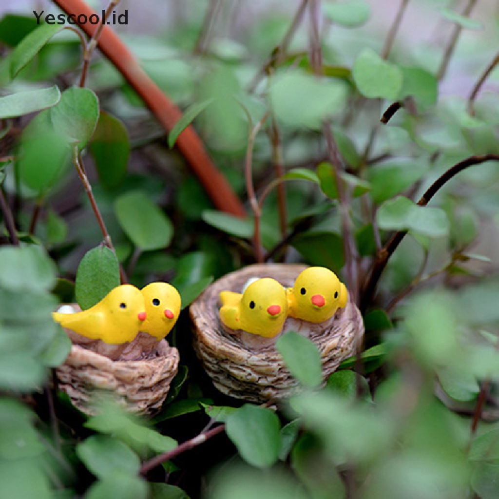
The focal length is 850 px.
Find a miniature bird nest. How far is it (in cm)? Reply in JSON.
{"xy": [260, 353], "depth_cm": 15.0}
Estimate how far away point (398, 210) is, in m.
0.140
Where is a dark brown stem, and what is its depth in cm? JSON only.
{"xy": [180, 449], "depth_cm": 12.9}
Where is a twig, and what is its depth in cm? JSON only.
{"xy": [252, 190], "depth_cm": 16.9}
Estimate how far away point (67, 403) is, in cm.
13.5
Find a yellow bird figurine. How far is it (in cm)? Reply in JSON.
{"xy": [108, 316], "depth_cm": 14.0}
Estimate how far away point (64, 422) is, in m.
0.139
